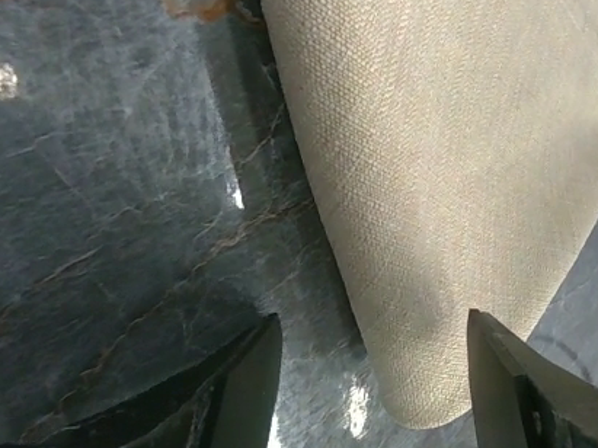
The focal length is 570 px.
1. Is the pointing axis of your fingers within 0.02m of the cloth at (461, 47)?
No
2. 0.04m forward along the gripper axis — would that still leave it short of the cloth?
Yes
